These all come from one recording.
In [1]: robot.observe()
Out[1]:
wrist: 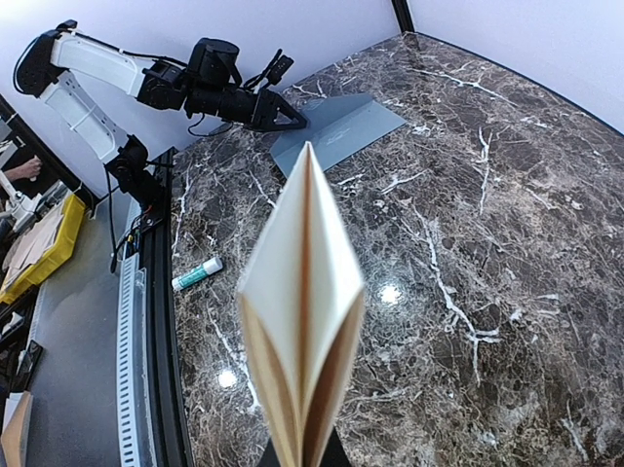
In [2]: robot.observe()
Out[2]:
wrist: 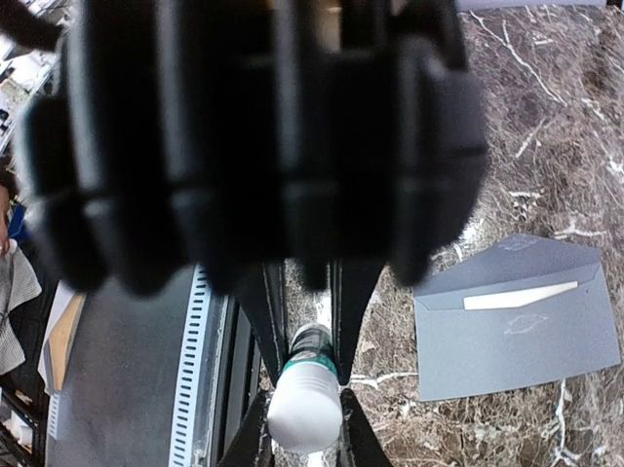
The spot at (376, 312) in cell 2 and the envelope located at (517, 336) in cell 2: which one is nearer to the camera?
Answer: envelope located at (517, 336) in cell 2
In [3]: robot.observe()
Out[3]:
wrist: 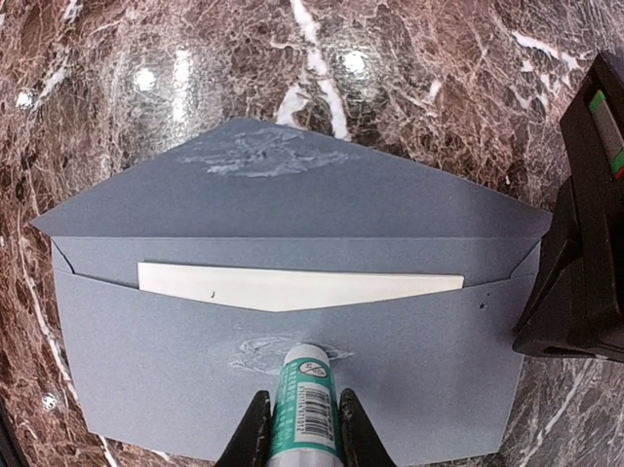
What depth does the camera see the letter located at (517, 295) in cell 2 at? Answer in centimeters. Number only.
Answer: 28.8
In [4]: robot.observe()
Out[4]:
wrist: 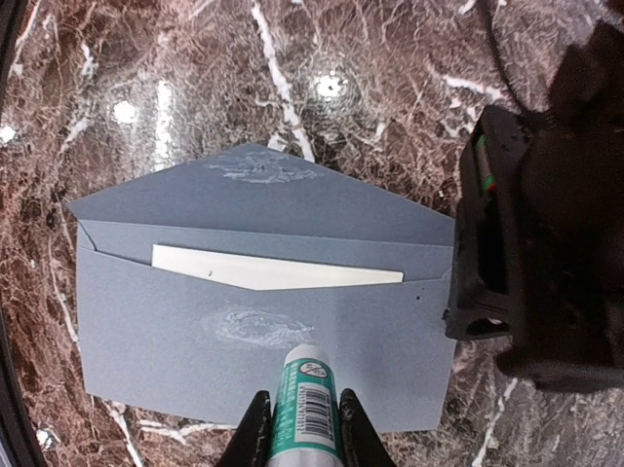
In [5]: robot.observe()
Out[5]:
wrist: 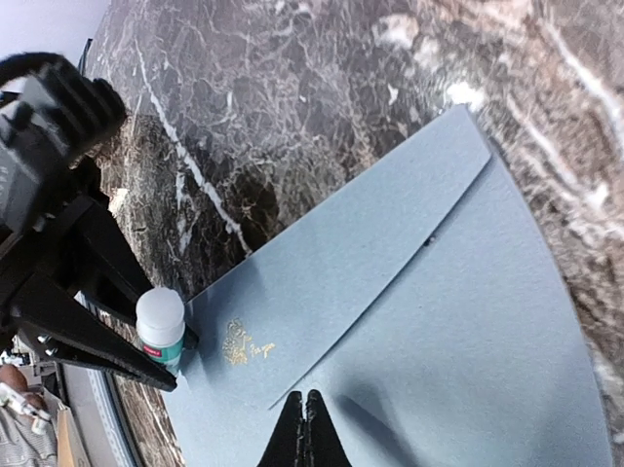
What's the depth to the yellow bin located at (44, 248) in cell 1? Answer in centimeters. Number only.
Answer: 67.4
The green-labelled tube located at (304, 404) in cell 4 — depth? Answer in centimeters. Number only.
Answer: 8.2
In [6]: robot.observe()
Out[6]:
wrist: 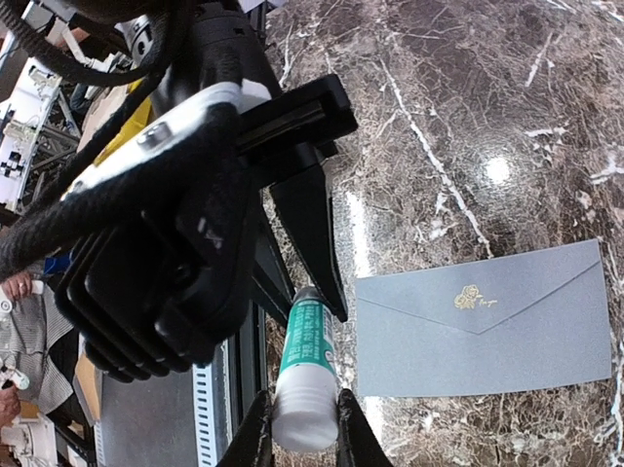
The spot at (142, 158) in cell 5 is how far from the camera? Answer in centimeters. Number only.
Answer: 20.7
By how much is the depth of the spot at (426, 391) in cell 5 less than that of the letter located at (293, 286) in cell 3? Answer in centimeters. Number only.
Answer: 4.0
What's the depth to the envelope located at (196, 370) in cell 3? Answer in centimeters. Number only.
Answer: 12.7
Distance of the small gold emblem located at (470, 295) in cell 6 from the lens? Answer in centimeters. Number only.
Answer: 24.4
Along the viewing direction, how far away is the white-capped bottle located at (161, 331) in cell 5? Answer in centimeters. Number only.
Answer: 10.8
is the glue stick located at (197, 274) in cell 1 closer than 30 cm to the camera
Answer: no
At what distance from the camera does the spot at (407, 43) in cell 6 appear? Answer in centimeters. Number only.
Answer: 34.1
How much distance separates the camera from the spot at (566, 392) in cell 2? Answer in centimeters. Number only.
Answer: 22.9
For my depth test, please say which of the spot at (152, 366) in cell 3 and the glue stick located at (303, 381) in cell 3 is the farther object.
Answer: spot at (152, 366) in cell 3
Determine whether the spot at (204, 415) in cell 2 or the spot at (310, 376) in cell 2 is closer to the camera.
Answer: spot at (310, 376) in cell 2
